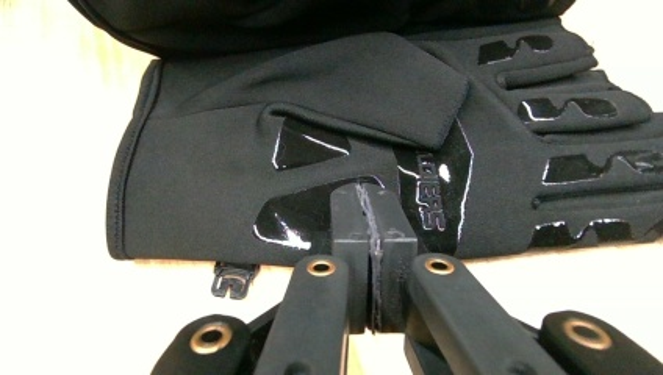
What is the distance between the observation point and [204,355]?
51 millimetres

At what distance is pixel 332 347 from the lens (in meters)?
0.050

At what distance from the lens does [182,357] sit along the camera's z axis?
0.051 meters

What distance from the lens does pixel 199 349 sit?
0.172ft

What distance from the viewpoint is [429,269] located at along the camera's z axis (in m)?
0.067

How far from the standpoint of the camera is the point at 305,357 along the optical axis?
4.8 cm

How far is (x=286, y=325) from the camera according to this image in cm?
5.4

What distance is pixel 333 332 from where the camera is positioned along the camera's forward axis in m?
0.053

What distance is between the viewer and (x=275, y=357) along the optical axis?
48 millimetres
